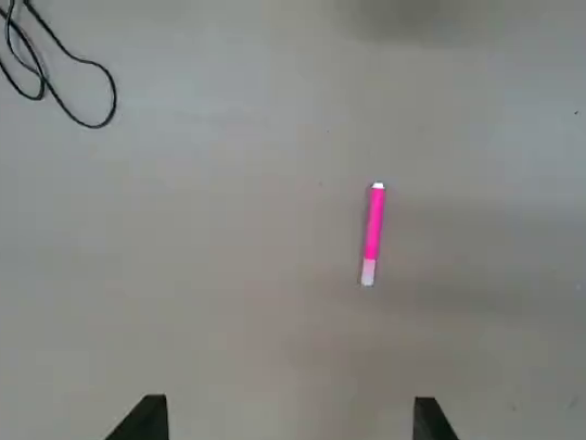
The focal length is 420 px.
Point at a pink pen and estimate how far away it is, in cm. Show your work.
Position in the image: (371, 234)
Edges: (367, 286), (378, 182)
Span in the image = √((378 − 367)² + (286 − 182)²) = 105 px
True span ≈ 13.4 cm
Distance = focal length × true span / span in the image = 420 × 13.4 / 105 = 53.6 cm
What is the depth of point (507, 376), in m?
0.594
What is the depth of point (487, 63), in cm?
49.1
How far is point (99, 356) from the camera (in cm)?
60.5
